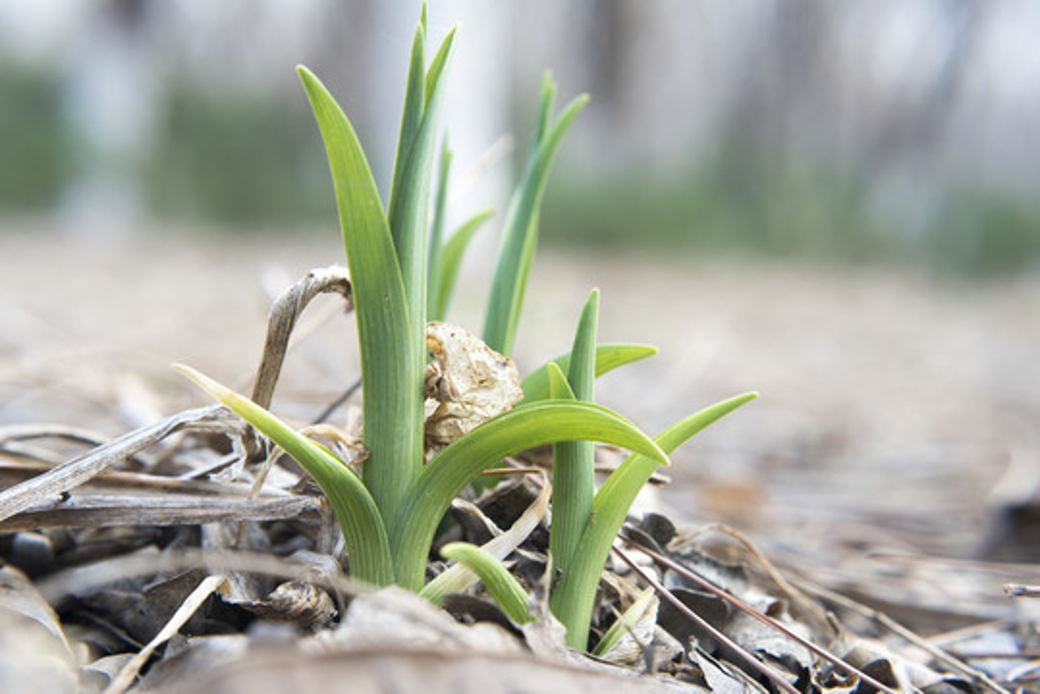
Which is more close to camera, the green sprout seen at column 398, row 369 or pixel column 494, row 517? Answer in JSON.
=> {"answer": "green sprout seen at column 398, row 369"}
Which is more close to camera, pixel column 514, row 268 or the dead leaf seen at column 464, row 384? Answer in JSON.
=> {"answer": "dead leaf seen at column 464, row 384"}
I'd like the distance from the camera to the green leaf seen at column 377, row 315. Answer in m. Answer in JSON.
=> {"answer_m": 0.239}
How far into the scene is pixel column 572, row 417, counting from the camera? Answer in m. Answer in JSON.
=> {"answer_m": 0.232}
